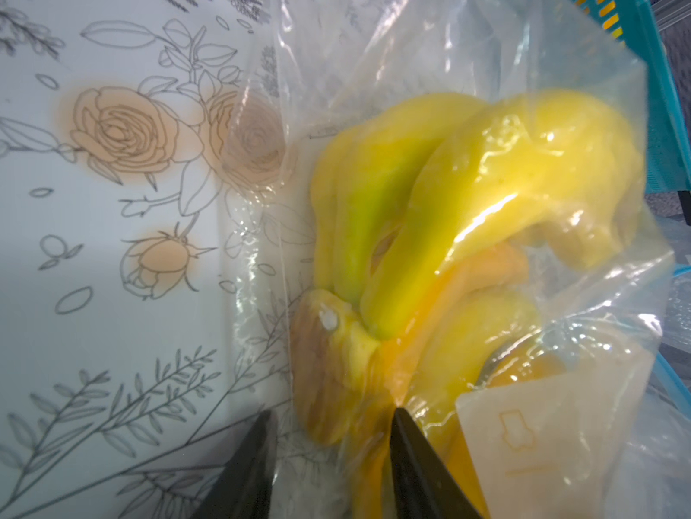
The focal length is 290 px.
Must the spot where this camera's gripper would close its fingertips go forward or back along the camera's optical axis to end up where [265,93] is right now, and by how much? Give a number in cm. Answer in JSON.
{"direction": "forward", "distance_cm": 2.6}

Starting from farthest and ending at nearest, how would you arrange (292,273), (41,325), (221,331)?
(292,273)
(221,331)
(41,325)

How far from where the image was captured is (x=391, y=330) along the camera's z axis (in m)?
0.09

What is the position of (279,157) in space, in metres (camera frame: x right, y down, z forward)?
(-0.028, -0.040, 0.120)

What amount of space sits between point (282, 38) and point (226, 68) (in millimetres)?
37

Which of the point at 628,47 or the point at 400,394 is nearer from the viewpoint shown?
the point at 400,394

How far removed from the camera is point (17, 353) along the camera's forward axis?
0.211 feet

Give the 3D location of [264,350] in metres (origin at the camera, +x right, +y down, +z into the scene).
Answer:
(-0.029, 0.030, 0.102)

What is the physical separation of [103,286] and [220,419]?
0.05 metres

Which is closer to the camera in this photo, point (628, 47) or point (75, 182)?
point (75, 182)

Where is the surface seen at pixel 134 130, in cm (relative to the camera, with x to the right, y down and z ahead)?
(-6.6, -3.8, 8.7)

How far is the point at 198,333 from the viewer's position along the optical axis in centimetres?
9.0

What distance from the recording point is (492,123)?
71 millimetres

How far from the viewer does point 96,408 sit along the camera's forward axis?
72 mm

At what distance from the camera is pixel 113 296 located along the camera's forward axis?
7.7cm

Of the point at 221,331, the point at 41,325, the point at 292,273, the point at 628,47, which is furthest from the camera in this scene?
the point at 628,47

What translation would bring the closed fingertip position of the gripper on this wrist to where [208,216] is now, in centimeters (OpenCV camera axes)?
(-4.2, -6.4, 0.2)

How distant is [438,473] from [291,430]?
0.179 ft

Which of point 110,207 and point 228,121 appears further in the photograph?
point 228,121

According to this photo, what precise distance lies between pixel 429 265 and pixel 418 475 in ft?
0.15

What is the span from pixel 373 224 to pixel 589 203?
0.189 ft

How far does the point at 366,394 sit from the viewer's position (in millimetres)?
86

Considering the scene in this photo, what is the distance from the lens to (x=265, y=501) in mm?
82

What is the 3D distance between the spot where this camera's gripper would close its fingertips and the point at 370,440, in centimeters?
1.5

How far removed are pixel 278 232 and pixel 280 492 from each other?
85 millimetres

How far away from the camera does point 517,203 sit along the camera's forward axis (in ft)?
0.24

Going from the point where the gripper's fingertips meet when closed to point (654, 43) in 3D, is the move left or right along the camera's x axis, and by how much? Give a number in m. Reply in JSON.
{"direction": "right", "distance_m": 0.202}
